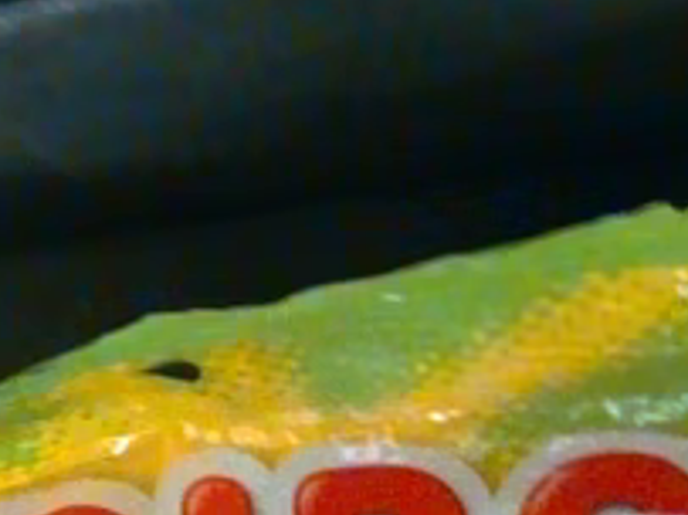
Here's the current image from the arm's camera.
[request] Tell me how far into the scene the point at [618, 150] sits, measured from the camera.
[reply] 12.6 centimeters.
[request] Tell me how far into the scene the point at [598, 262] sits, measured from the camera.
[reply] 7.9 centimeters.
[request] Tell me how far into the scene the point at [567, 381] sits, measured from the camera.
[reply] 8.0 centimeters.
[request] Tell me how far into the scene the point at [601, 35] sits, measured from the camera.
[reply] 8.8 centimeters.
